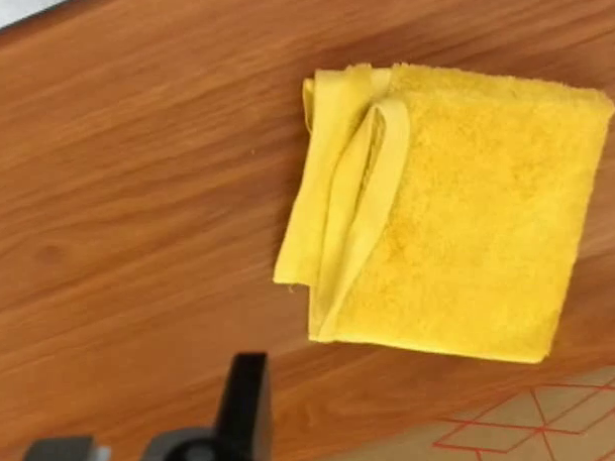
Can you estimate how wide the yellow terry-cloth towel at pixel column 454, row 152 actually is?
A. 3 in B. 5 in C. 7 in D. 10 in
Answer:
C
